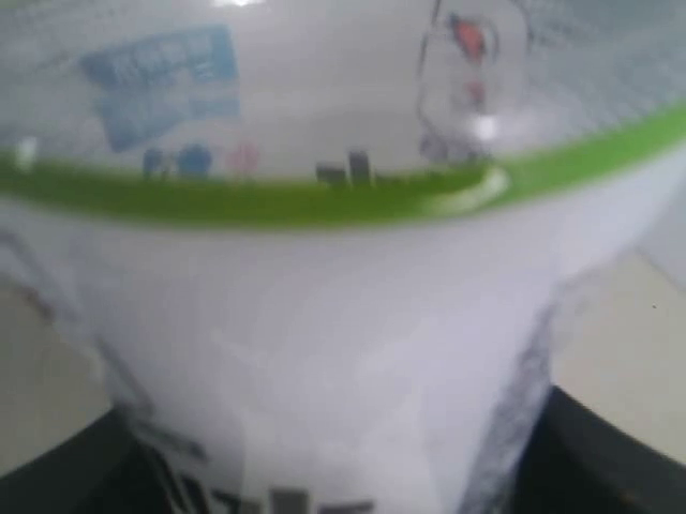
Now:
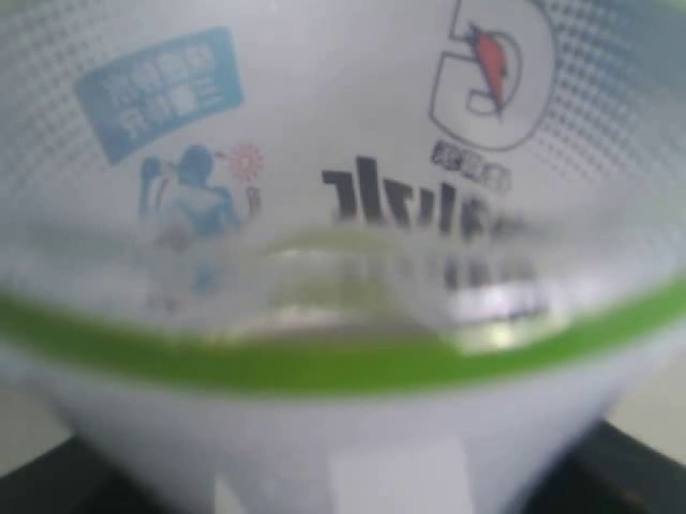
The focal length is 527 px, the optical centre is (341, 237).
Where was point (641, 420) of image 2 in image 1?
[646, 424]
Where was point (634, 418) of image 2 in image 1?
[639, 421]
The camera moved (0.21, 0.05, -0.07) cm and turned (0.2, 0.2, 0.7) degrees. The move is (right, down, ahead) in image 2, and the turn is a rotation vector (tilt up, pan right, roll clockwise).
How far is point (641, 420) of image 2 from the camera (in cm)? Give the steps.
In image 1: (646, 424)
Lens distortion: small
Without the rotation = (646, 424) rotated by (-0.2, -0.2, -0.7) degrees = (646, 422)
Parallax in x = 646 - 641 = 5 px, too small to triangulate
Estimated depth ≈ 22.6 cm
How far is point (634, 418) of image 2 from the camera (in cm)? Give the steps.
In image 1: (639, 421)
Lens distortion: small
Without the rotation = (639, 421) rotated by (-0.2, -0.2, -0.7) degrees = (639, 419)
Parallax in x = 639 - 634 = 5 px, too small to triangulate
Estimated depth ≈ 22.6 cm
